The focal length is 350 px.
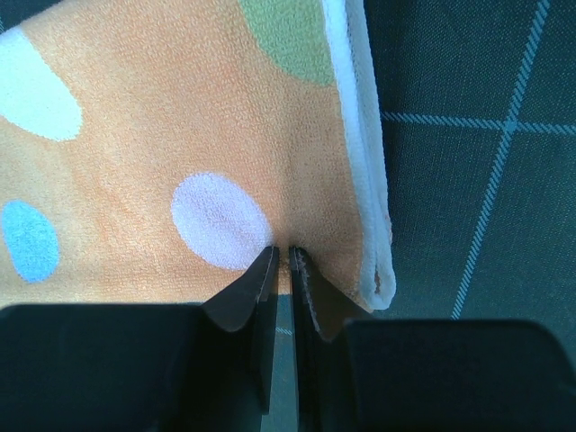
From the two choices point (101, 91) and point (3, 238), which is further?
point (3, 238)

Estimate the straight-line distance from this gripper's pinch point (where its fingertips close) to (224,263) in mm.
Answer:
27

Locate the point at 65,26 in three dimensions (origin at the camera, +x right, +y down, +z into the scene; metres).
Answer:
(-0.081, -0.069, 0.126)

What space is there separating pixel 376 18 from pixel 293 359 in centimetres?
15.3

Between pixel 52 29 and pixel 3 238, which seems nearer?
pixel 52 29

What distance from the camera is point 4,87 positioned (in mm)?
145

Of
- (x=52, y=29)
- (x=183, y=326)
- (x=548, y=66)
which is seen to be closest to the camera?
(x=183, y=326)

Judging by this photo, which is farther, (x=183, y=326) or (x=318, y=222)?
(x=318, y=222)

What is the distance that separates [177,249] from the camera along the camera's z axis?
0.161 m

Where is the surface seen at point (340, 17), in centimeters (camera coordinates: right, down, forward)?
(1.5, -5.8, 10.2)

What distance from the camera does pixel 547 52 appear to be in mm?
101

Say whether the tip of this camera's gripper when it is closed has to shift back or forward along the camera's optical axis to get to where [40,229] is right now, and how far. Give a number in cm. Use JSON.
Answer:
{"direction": "forward", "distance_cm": 2.9}

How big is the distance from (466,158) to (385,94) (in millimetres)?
35

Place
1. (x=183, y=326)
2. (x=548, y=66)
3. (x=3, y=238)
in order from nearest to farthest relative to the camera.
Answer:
1. (x=183, y=326)
2. (x=548, y=66)
3. (x=3, y=238)

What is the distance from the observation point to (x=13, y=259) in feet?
0.628

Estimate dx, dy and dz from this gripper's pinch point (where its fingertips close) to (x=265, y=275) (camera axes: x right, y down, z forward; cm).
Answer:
(-0.5, 0.1, -3.9)

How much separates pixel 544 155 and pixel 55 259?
220 mm

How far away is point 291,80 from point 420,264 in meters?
0.085

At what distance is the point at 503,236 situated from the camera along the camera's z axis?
12.5 centimetres

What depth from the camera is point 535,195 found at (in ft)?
0.381

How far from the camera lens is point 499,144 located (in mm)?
114

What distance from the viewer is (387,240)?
0.434 feet

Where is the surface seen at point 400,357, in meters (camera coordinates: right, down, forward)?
(0.010, 0.013, 0.032)

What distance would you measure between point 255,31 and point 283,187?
0.175 feet

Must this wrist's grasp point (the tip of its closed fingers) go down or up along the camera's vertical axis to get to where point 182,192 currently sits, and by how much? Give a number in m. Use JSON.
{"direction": "up", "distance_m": 0.028}

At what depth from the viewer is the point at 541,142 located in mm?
110

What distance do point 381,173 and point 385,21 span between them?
49 mm
